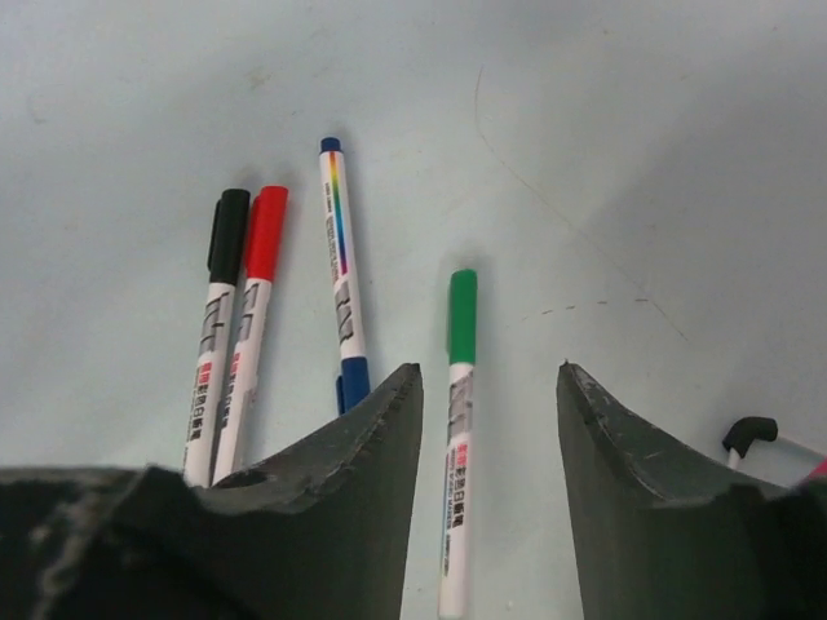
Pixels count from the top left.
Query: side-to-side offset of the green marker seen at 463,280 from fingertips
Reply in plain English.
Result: For the fingers to line up with the green marker seen at 463,280, the hand should shift 1.3 centimeters to the left.
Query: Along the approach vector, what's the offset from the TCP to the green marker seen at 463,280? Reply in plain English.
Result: The fingertips would come level with the green marker seen at 463,280 after a forward move of 8.4 centimeters.
